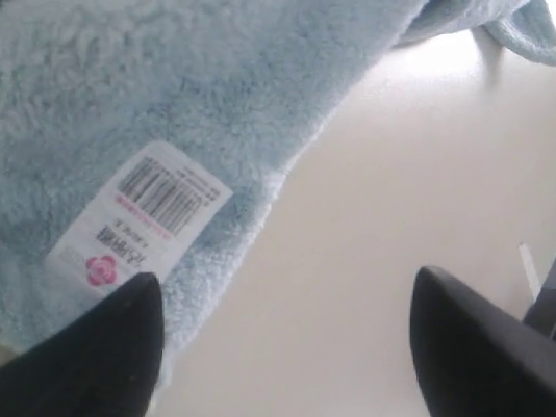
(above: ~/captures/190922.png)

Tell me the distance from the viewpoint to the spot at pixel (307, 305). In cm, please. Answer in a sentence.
The photo places the spot at pixel (307, 305) at a depth of 24.7 cm.
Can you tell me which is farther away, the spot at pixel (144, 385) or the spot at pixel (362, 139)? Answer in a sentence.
Between the spot at pixel (144, 385) and the spot at pixel (362, 139), the greater distance from the camera belongs to the spot at pixel (362, 139).
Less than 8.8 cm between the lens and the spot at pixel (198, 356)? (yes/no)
no
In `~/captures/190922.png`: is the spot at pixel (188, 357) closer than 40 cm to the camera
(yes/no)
yes
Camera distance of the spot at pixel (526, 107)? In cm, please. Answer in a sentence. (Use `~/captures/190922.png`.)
The scene depth at the spot at pixel (526, 107) is 46.5 cm.
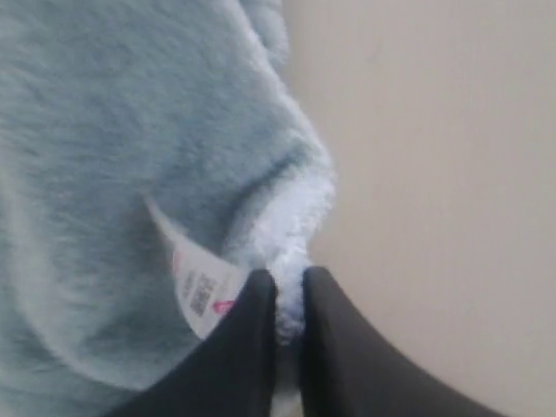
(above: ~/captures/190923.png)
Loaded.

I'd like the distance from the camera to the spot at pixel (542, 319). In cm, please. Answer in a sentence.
Relative to the camera, the spot at pixel (542, 319) sits at a depth of 16.7 cm.
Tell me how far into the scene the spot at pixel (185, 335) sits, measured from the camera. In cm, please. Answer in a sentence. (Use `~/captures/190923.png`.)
In camera coordinates, the spot at pixel (185, 335) has a depth of 16.5 cm.
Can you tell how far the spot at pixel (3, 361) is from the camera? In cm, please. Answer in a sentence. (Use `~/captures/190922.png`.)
The distance between the lens and the spot at pixel (3, 361) is 15.2 cm.
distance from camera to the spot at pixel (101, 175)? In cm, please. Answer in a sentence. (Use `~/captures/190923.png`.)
The spot at pixel (101, 175) appears at a camera distance of 16.2 cm.
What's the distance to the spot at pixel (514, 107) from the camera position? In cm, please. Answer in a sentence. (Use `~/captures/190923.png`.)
The camera sees the spot at pixel (514, 107) at a depth of 17.7 cm.
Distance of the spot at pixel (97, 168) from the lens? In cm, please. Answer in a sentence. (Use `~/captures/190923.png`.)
The photo places the spot at pixel (97, 168) at a depth of 16.2 cm.
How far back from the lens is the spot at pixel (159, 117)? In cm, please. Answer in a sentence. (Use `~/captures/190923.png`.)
The spot at pixel (159, 117) has a depth from the camera of 16.1 cm.
